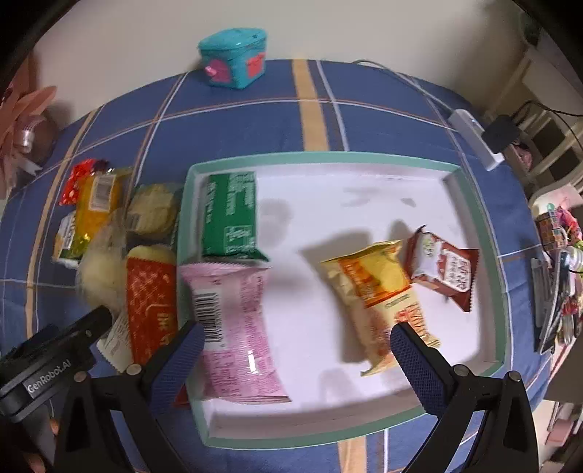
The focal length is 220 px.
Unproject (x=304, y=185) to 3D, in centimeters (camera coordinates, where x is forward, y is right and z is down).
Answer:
(20.2, 0.9, -6.6)

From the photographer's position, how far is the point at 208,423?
131 millimetres

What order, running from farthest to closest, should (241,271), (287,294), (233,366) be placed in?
(287,294), (241,271), (233,366)

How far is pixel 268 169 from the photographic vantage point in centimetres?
19.1

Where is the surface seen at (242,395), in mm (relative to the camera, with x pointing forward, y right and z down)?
(125, -35, 93)

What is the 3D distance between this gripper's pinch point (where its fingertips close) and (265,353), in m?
0.036

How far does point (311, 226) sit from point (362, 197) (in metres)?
0.060

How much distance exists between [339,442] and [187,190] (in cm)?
25.3

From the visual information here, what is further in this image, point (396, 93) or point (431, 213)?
point (396, 93)

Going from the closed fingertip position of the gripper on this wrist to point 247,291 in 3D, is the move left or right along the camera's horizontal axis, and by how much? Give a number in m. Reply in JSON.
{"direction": "left", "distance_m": 0.031}

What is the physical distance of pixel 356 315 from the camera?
0.156 metres

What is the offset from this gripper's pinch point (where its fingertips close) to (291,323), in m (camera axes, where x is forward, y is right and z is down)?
(0.039, -0.004, 0.016)

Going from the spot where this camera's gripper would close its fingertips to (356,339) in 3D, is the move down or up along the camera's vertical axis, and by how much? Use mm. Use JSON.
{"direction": "down", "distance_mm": 31}

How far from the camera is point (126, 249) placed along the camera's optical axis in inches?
5.68

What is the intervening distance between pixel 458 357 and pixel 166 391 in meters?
0.242

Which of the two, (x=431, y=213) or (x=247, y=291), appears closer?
(x=247, y=291)

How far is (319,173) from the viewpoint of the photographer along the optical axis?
0.205m

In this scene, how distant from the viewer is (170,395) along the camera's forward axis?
2.52 inches

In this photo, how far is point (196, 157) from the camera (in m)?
0.209

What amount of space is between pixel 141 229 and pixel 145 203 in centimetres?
2.6

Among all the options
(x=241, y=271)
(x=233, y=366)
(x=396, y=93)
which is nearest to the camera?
(x=233, y=366)

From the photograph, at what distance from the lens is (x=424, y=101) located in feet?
0.904

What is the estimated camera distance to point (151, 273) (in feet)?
0.469

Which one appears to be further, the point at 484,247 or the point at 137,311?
the point at 484,247

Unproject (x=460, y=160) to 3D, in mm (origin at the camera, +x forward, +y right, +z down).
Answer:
(240, 243, -140)

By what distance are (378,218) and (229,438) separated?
232 millimetres

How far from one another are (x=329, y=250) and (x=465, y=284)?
0.131 meters
